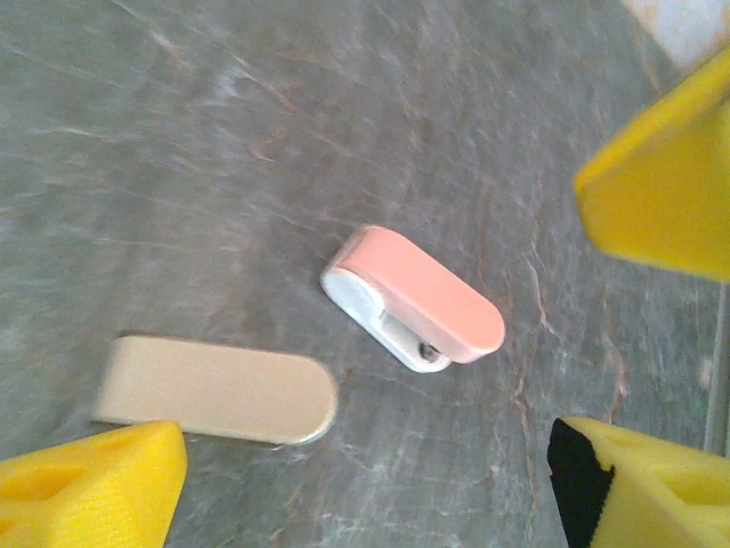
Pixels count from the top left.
(1) What's the distance to the pink stapler near (x=416, y=300) from the camera position (meters)? A rough figure will do. Use a full sentence.
Solution: The depth at the pink stapler near (x=416, y=300) is 0.16 m.
(2) Compute the depth of the surface at (x=363, y=319) in camera coordinates. Report lengths in meters. A rough figure will do. Use a full sentence.
Solution: The range from the camera to the surface at (x=363, y=319) is 0.18 m.
(3) Straight-line distance, the pink stapler near (x=416, y=300) to the surface at (x=465, y=161) (meters)? A rough figure will do. Use a full sentence.
Solution: The actual distance between the pink stapler near (x=416, y=300) and the surface at (x=465, y=161) is close to 0.12 m.
(4) So how far away from us is the surface at (x=465, y=161) in this picture (meters)? A rough figure will do. Use a full sentence.
Solution: The camera is separated from the surface at (x=465, y=161) by 0.24 m.
(5) i need the depth for the surface at (x=468, y=484)
Report lengths in meters. A rough figure will do. Use a full sentence.
Solution: The distance between the lens and the surface at (x=468, y=484) is 0.19 m.
(6) How far away does the surface at (x=625, y=111) sit from the point where this was shot (meters)? A rough figure will do. Use a full sentence.
Solution: In this image, the depth of the surface at (x=625, y=111) is roughly 0.34 m.
(7) What distance is the surface at (x=273, y=118) from the camera at (meters)? A rough figure will do. Tell me briefly.
Solution: The depth at the surface at (x=273, y=118) is 0.19 m.
(8) How do the surface at (x=313, y=419) and the surface at (x=230, y=488) compare, which is closer to the camera? Use a full sentence.
Solution: Between the surface at (x=313, y=419) and the surface at (x=230, y=488), the lens is nearest to the surface at (x=313, y=419).
